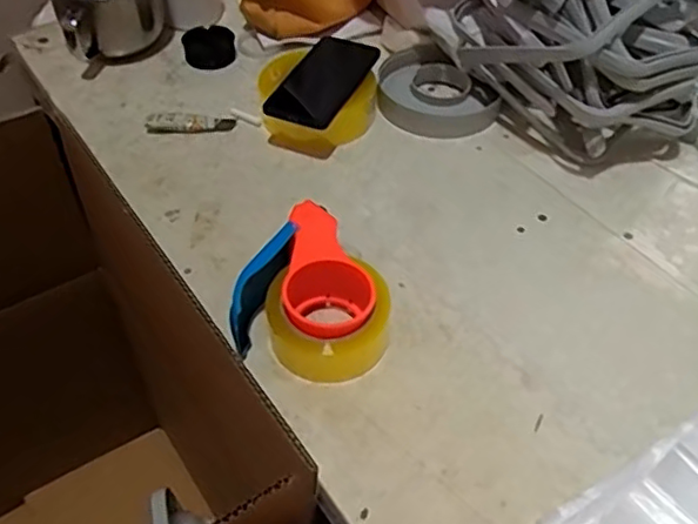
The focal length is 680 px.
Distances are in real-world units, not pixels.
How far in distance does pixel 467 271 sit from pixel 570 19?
0.984ft

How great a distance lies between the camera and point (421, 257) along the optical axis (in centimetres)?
68.8

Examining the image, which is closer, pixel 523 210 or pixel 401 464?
pixel 401 464

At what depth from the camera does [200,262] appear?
673 millimetres

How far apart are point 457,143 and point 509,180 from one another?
8.1 centimetres

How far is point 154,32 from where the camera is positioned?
0.92 metres

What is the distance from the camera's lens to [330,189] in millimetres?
756

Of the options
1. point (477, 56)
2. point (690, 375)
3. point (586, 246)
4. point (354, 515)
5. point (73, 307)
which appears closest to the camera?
point (354, 515)

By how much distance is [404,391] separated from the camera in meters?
0.58

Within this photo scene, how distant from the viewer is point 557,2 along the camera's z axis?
2.376 ft

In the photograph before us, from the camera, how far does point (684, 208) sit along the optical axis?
0.74 metres

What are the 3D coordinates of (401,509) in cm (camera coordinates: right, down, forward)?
(3.9, 18.6, 51.3)

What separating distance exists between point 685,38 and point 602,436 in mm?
439

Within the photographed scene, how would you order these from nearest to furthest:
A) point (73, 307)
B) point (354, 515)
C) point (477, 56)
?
1. point (354, 515)
2. point (477, 56)
3. point (73, 307)

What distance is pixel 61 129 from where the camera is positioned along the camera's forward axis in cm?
73.1

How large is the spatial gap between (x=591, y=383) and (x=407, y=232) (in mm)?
237

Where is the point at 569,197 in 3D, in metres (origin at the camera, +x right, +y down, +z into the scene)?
(0.243, -0.071, 0.755)

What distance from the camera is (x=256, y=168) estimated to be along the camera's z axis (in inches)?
30.43

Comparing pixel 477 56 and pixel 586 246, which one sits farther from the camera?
pixel 477 56

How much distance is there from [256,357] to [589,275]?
0.34m

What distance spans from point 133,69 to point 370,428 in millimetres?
602

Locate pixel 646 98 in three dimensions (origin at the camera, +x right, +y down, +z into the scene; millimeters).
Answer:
(315, -174, 724)

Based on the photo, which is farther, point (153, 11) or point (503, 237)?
point (153, 11)
